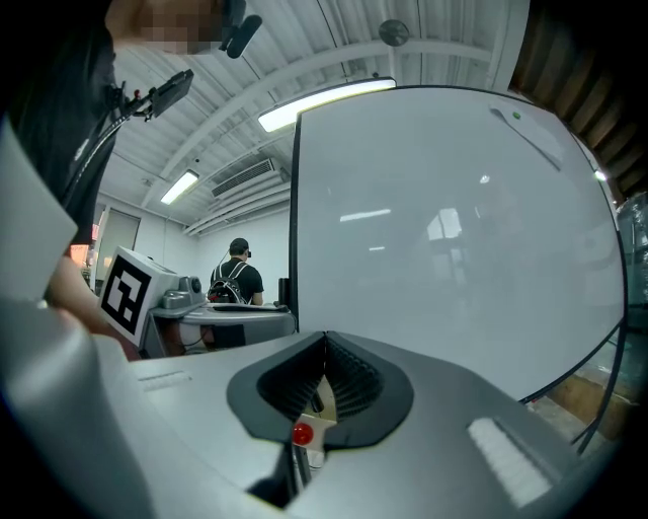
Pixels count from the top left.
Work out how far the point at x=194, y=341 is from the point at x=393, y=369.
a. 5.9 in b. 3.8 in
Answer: a
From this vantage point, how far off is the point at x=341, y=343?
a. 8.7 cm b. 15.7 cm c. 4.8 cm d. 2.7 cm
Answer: a
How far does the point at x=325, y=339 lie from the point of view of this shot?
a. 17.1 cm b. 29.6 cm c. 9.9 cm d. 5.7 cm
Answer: c
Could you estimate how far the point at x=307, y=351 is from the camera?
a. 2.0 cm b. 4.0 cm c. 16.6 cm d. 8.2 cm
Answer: d
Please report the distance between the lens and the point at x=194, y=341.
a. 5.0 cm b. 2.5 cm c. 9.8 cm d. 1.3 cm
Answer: c
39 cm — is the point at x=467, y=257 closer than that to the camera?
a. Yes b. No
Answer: a
